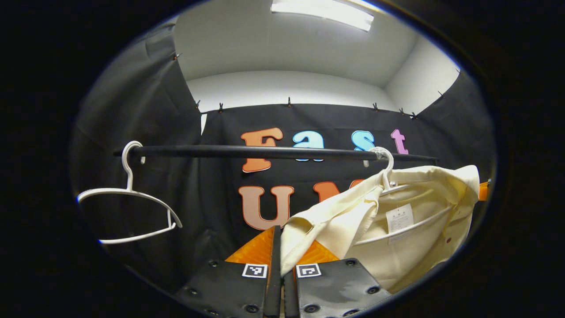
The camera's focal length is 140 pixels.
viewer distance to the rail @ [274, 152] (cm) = 17.6
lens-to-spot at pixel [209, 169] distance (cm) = 79.5
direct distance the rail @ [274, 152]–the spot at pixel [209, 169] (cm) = 76.7
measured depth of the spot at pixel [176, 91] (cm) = 51.6
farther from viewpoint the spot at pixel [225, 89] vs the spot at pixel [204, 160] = spot at pixel [225, 89]
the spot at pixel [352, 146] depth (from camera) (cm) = 79.3
